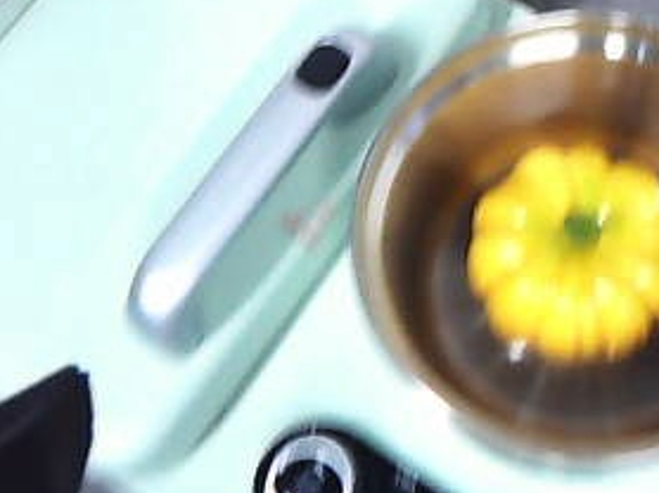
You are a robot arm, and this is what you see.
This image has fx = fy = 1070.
distance from camera to the spot at pixel (468, 266) (cm)? Tell me briefly. -> Depth: 38.0 centimeters.
Depth reading at the yellow-orange pumpkin at (579, 245) (cm)? Tell me briefly. -> Somewhere near 36.6 centimeters.
Tell me how far into the scene the spot at pixel (553, 231) sits, measured from the camera. (Unit: cm) Tell me briefly. -> 36.9 centimeters, roughly.
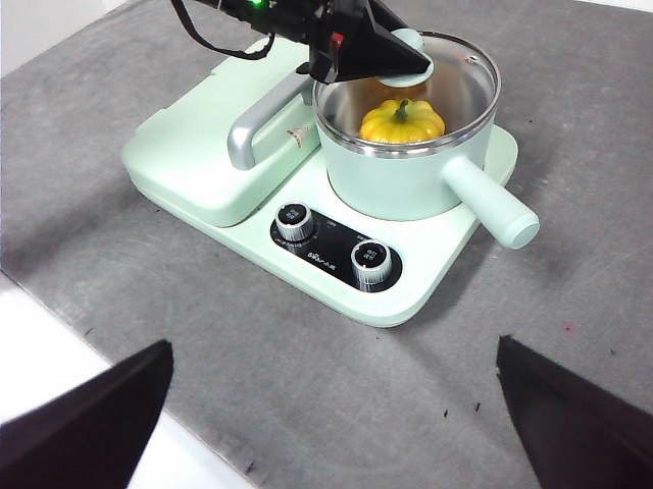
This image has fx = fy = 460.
distance from camera to the desk at (254, 377) (cm)? Tell me briefly. -> Depth: 40.4 centimeters.
Depth reading at the pumpkin at (402, 122) (cm)? Tell me briefly. -> Somewhere near 42.1 centimeters.
Tell me how far into the scene the spot at pixel (566, 85) sits, measured from the camera. (Unit: cm) Tell me briefly. -> 58.3 centimeters, roughly.
